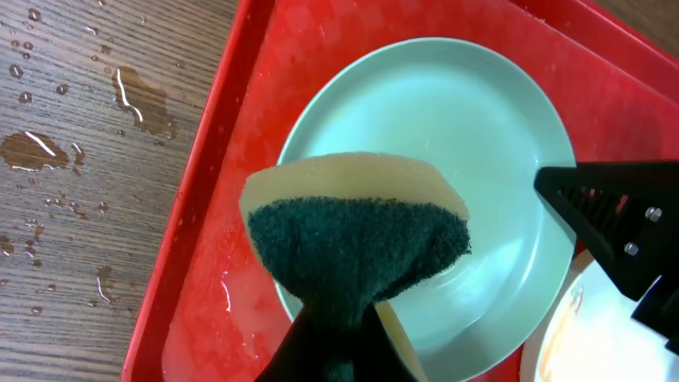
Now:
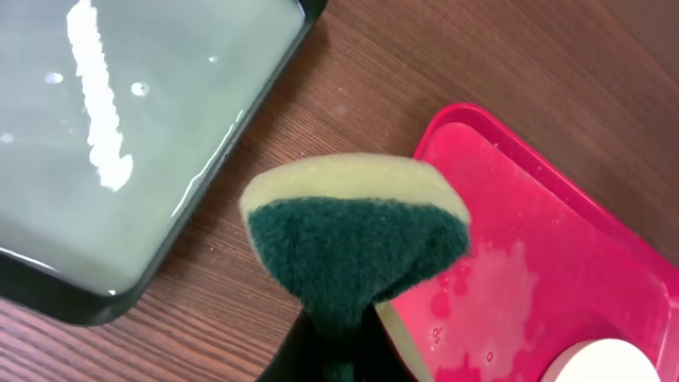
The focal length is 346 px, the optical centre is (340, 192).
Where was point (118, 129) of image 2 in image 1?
out of view
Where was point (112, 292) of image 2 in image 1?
out of view
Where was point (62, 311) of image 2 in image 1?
out of view
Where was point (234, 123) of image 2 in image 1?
out of view
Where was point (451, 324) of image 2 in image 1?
hidden
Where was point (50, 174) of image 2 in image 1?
out of view
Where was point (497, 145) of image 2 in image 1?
out of view
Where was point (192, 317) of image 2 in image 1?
out of view
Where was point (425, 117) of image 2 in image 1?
out of view
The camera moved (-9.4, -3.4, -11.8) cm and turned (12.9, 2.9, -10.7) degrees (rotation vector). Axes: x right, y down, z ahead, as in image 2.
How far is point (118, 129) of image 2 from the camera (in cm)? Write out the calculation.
In image 1: out of view, so can't triangulate
Estimated depth ~ 22.4 cm
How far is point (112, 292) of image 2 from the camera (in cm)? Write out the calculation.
In image 1: out of view, so can't triangulate
Estimated depth ~ 21.6 cm
